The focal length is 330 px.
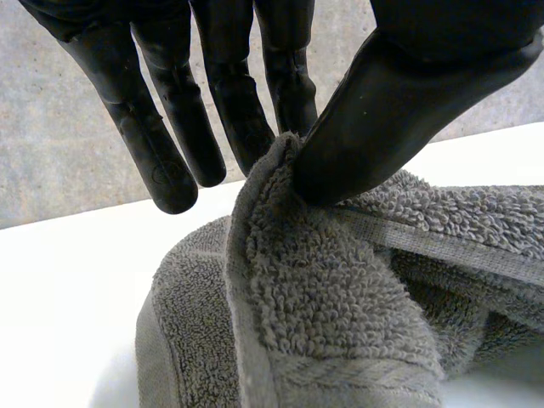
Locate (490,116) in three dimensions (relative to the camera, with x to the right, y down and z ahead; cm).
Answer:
(50.2, -21.0, 76.4)

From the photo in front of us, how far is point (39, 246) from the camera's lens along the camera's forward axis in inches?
17.45

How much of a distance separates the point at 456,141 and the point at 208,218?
0.582 meters

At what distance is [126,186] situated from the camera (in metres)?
0.577

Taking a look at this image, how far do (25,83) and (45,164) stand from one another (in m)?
0.123

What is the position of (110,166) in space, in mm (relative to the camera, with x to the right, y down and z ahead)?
(-274, -69, 562)

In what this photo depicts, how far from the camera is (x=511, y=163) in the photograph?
0.540 metres

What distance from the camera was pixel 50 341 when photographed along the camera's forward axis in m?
0.250

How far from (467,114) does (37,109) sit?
0.835 meters

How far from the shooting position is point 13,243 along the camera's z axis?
18.42 inches

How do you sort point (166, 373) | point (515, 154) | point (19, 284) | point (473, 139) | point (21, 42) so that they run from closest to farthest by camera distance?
1. point (166, 373)
2. point (19, 284)
3. point (21, 42)
4. point (515, 154)
5. point (473, 139)

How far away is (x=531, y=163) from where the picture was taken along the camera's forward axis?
1.740ft

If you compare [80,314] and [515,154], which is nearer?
[80,314]

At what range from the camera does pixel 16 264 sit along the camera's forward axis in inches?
15.55

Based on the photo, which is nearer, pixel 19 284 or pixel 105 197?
pixel 19 284

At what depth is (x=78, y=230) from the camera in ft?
1.584

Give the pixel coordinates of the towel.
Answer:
(323, 306)

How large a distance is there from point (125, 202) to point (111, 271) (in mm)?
264
